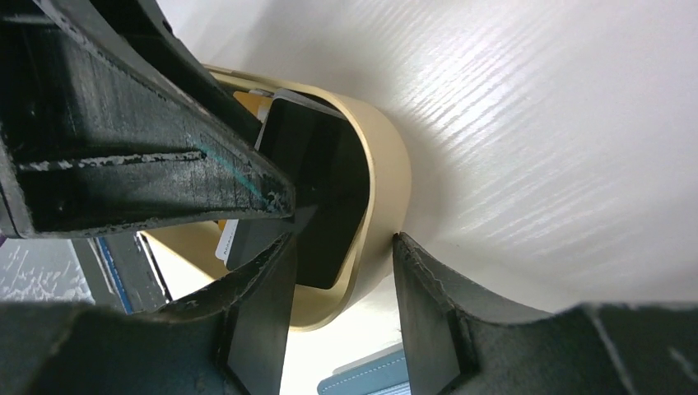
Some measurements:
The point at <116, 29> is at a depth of 5 inches.
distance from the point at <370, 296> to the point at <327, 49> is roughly 5 inches
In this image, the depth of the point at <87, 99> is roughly 4 inches.
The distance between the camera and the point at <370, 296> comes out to 7 inches.
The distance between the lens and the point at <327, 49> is 7 inches.
